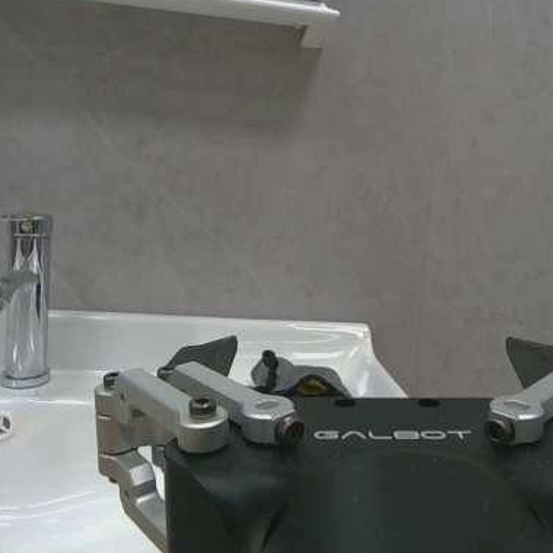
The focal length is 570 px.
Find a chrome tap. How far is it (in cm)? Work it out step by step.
Location: (22, 292)
Endpoints: (8, 387), (11, 215)
Span in pixels = sqrt((11 - 8)^2 + (387 - 215)^2) = 172 px
True span: about 19.2 cm
Depth = focal length * true span / span in pixels = 570 * 19.2 / 172 = 63.6 cm
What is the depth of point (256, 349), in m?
0.718
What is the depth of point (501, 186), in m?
0.796
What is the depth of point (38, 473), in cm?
57.4
